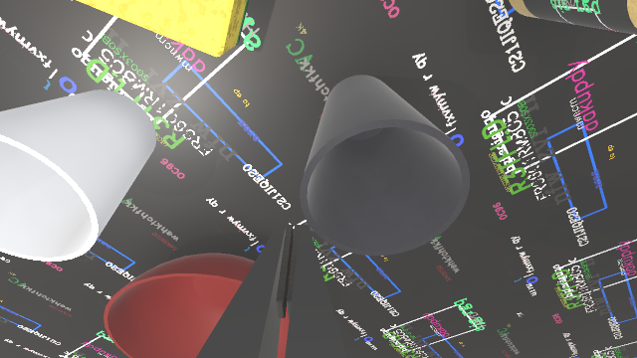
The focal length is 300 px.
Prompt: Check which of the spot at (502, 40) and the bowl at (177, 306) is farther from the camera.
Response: bowl at (177, 306)

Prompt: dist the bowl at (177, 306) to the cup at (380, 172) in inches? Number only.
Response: 10.4

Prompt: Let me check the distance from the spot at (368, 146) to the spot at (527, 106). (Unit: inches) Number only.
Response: 4.3

